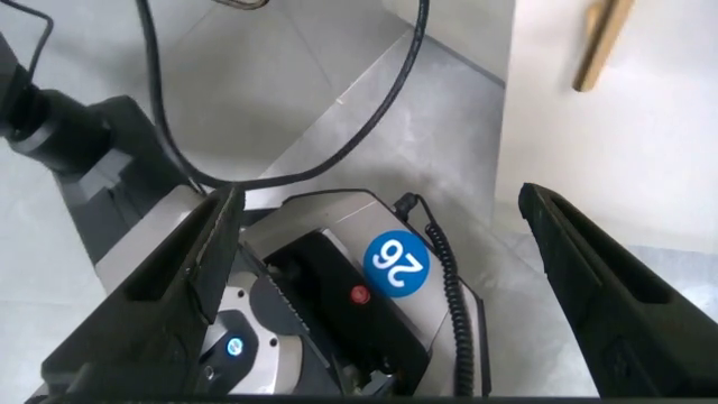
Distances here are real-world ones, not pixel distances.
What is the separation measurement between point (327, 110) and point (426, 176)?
32.0 centimetres

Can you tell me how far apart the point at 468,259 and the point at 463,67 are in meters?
0.457

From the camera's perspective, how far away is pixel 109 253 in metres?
0.391

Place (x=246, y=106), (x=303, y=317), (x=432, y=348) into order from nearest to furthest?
(x=303, y=317), (x=432, y=348), (x=246, y=106)

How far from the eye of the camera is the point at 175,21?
57.7 cm

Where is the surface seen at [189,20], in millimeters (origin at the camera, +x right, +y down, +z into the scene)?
(-272, -292, 590)

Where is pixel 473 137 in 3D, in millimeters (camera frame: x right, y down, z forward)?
(264, -142, 825)

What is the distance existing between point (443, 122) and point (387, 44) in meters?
0.262

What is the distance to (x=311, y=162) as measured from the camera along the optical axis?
0.933m

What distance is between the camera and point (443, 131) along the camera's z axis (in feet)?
2.792

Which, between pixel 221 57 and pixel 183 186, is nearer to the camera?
pixel 183 186

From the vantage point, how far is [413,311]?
51.4cm

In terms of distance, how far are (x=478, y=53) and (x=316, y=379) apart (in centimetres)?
65.2

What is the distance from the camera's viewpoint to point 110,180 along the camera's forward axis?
41.7 cm

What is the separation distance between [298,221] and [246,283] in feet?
0.813

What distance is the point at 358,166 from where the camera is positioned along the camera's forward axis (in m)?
0.892

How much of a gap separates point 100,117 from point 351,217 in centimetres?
35.3

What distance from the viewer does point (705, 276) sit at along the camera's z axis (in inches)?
24.88

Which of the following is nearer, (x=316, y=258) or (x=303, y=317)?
(x=303, y=317)

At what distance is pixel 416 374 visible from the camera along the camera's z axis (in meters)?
0.495

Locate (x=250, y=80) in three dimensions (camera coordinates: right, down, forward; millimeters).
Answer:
(-214, -243, 738)

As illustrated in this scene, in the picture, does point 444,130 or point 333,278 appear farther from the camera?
point 444,130

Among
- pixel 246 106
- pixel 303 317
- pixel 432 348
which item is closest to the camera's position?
pixel 303 317
